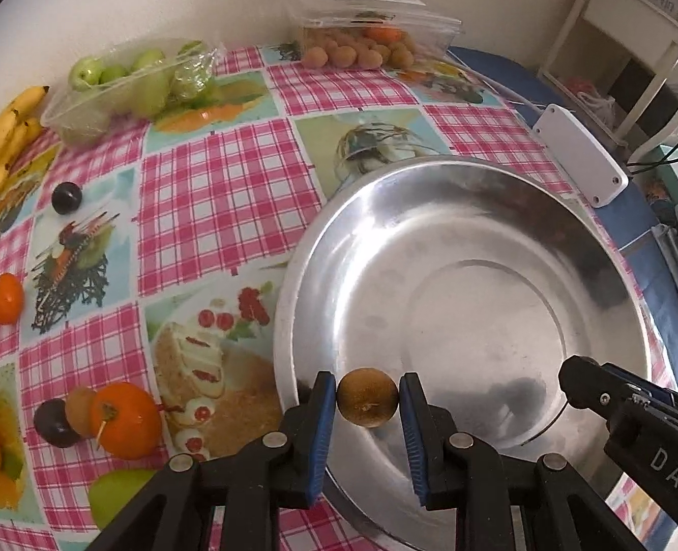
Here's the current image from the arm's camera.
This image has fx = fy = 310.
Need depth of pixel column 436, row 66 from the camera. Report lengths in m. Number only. 0.322
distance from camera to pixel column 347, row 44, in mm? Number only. 269
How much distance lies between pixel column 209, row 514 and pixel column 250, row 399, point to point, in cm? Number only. 7.8
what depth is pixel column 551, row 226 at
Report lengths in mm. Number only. 180
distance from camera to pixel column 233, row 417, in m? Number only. 0.134
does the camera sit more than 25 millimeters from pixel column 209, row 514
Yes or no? Yes.
